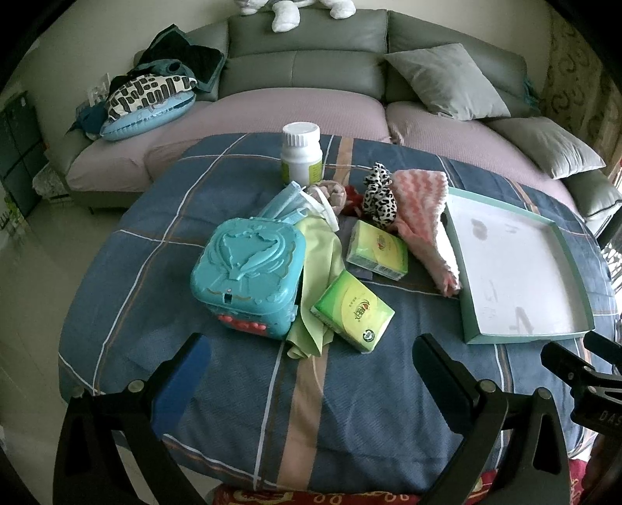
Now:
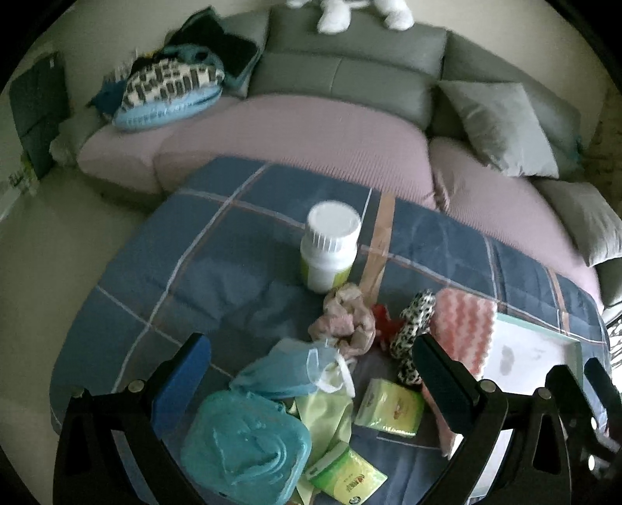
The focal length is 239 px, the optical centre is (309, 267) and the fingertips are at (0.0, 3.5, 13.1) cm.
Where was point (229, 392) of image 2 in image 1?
[235, 220]
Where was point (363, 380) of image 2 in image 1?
[346, 235]
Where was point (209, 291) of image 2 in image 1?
[211, 207]
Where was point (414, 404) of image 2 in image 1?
[396, 244]
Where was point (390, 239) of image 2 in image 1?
[351, 158]
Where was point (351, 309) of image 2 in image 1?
[325, 185]
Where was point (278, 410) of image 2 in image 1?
[275, 221]
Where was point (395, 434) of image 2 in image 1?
[388, 274]
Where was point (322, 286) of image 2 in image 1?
[301, 180]
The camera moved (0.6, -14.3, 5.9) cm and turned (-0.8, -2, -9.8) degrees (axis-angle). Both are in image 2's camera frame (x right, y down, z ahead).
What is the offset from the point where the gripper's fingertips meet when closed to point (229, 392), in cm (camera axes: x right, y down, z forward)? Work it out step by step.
Match in image 1: (235, 220)
Lens distortion: too large to triangulate
Estimated depth ~ 14.5 cm
Right of the camera ~ -5.7 cm
Down from the camera ~ 8.9 cm
Offset = (right, down, depth) - fingertips = (-5.7, 8.9, 14.5) - (0.0, 3.5, 13.1) = (-5.7, 5.4, 1.4) cm
Between the fingers? no
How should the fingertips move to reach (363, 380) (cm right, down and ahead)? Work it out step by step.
Match in image 1: (346, 235)
Lens distortion: too large to triangulate
Estimated depth ~ 21.1 cm
Right of the camera ~ 5.2 cm
Down from the camera ~ 11.1 cm
Offset = (right, down, depth) - fingertips = (5.2, 11.1, 21.1) - (0.0, 3.5, 13.1) = (5.2, 7.6, 8.0) cm
Between the fingers? no
